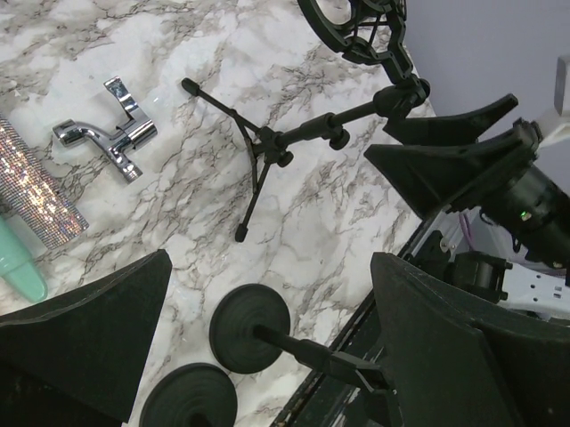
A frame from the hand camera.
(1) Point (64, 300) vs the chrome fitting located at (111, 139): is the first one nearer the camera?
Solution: Yes
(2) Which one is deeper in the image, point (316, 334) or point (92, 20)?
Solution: Point (316, 334)
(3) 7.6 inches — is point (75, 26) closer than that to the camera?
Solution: No
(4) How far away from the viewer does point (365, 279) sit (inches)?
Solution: ~22.3 inches
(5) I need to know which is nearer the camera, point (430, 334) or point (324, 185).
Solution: Point (430, 334)
